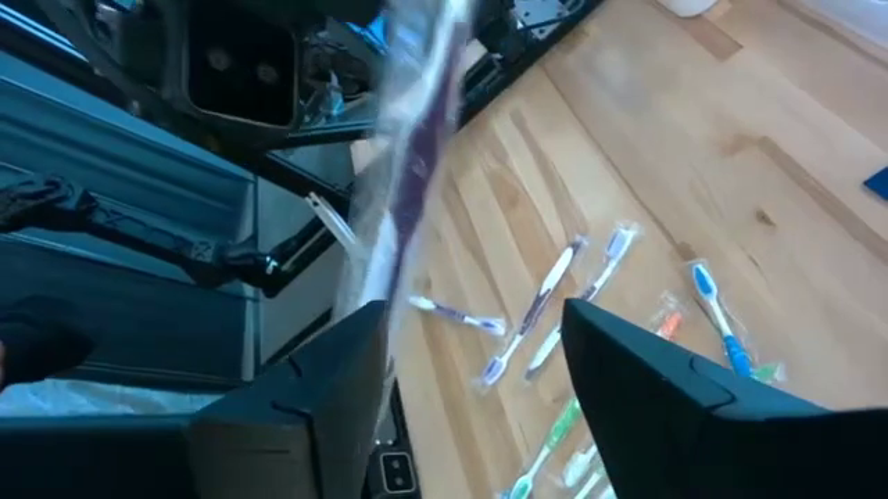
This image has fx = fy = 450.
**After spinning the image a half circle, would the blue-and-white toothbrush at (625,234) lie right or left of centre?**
left

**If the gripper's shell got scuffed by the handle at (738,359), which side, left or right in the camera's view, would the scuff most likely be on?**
right

